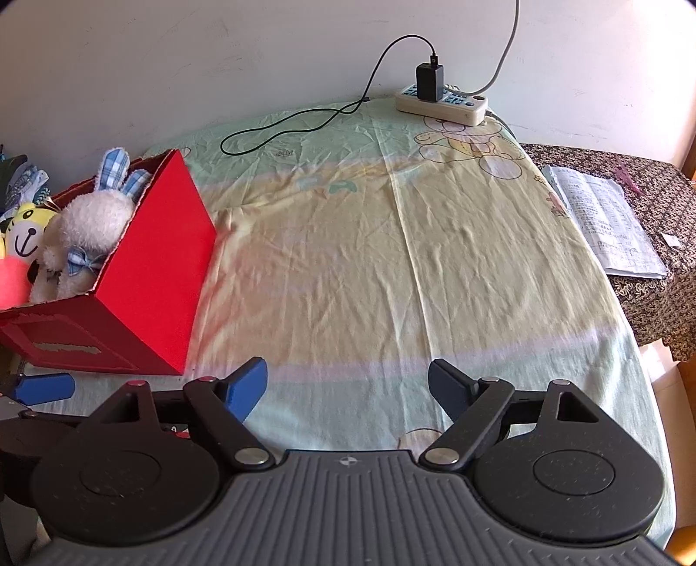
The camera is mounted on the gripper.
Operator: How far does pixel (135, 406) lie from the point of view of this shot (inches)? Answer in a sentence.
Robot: Along the camera's viewing axis, pixel (135, 406) is 2.9 in out.
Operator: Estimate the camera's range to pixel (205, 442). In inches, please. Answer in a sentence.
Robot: From the lens, pixel (205, 442) is about 2.6 in away.
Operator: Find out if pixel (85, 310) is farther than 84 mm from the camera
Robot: Yes
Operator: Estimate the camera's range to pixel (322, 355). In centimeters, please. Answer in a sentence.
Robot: The estimated depth of pixel (322, 355) from the camera is 26.8 cm.
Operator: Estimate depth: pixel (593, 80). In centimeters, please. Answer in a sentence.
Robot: The estimated depth of pixel (593, 80) from the camera is 50.5 cm.
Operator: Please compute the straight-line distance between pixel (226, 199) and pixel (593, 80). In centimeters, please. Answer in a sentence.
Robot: From pixel (226, 199) to pixel (593, 80) it is 86.0 cm.
